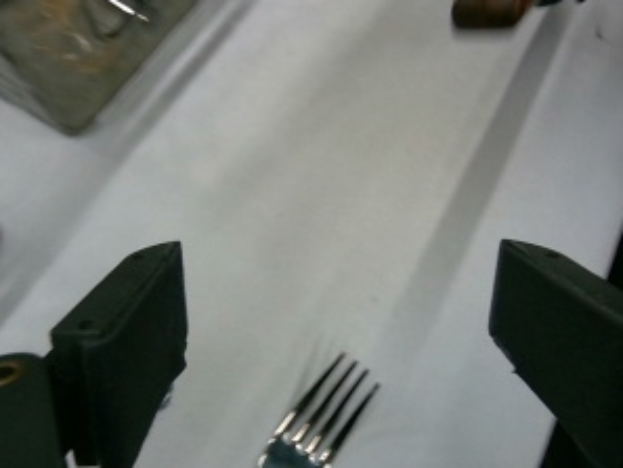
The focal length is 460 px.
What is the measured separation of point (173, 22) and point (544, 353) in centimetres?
22.7

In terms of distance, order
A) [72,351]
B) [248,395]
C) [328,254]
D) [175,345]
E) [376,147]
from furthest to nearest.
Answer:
[376,147] > [328,254] > [248,395] > [175,345] > [72,351]

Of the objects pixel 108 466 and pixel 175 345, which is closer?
pixel 108 466

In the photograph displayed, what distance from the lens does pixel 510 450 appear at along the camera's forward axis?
18.3 cm

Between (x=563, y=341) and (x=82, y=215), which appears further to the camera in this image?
(x=82, y=215)

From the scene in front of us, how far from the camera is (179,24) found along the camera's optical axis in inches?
9.38

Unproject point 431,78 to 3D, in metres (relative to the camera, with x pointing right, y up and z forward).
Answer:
(0.063, 0.082, 0.242)

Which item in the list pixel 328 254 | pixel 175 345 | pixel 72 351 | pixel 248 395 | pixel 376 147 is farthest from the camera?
pixel 376 147

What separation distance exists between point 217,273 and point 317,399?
0.067 m

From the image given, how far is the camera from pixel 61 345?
0.212 ft

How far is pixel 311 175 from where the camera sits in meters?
0.217

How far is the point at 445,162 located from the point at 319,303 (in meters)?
0.095

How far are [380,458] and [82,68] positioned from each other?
0.658 ft

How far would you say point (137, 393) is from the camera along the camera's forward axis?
75mm

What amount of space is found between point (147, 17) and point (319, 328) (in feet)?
0.534

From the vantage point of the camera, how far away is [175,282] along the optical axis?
3.58 inches

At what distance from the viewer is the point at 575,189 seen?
0.744ft

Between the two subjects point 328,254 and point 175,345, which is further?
point 328,254

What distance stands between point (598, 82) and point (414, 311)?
6.74 inches

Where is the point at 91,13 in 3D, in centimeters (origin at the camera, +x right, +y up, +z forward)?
(-8.7, 8.7, 17.8)

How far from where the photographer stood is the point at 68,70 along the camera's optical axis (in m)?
0.183

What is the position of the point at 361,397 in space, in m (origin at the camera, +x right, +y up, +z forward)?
(0.020, -0.066, 0.184)

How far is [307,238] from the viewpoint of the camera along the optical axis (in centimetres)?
20.6
